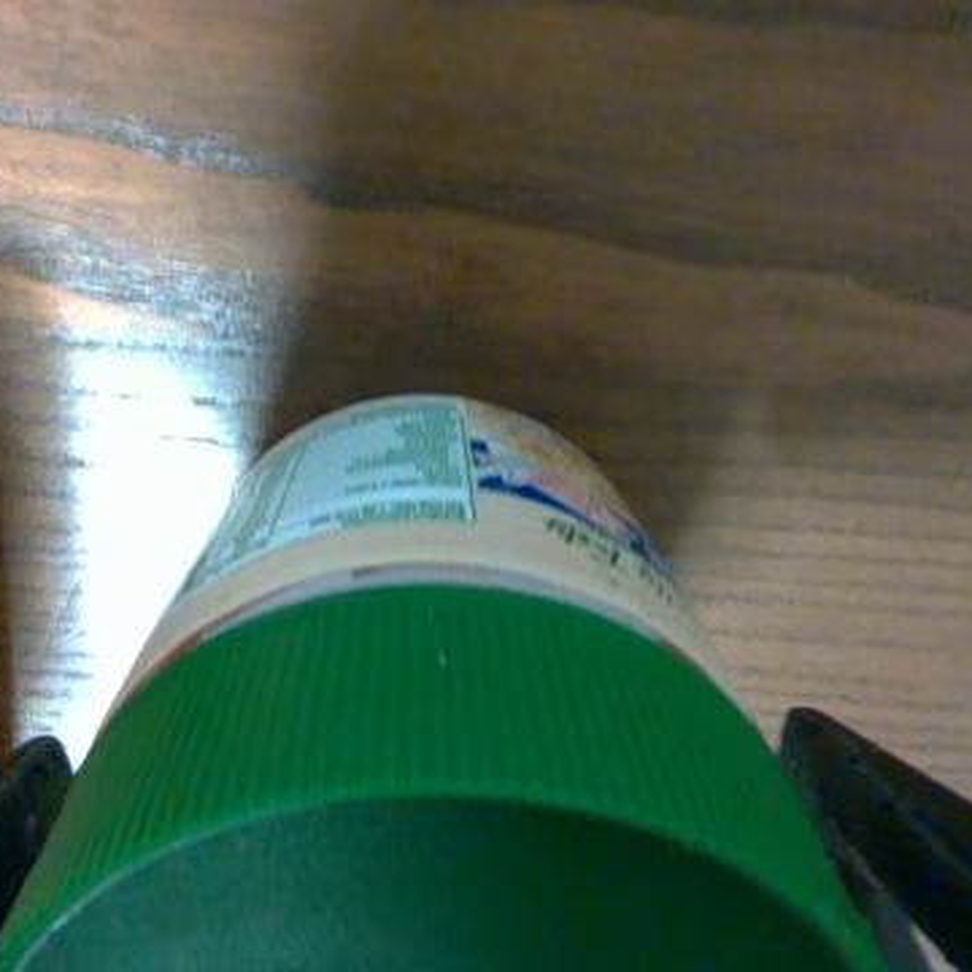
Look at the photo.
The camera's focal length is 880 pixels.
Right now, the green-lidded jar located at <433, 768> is 1.8in from the gripper tips.
